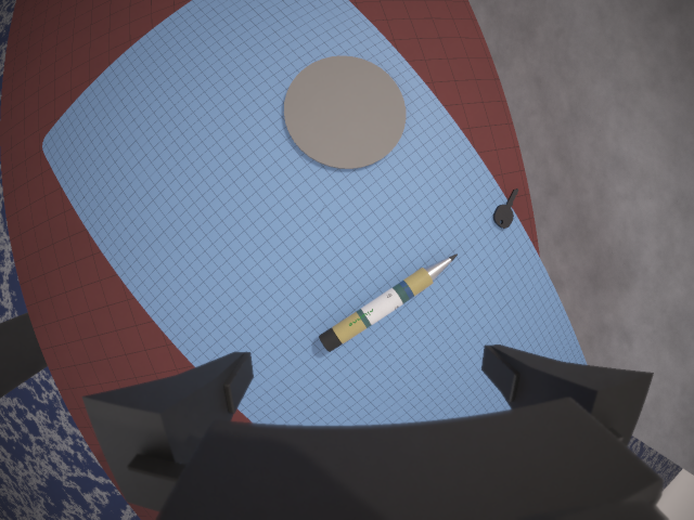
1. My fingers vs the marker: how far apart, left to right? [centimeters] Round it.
2 cm to the right
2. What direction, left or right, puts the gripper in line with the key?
right
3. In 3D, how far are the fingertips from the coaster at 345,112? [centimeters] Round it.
21 cm
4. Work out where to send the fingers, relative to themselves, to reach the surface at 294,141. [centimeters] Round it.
5 cm to the left, 11 cm up and 14 cm forward
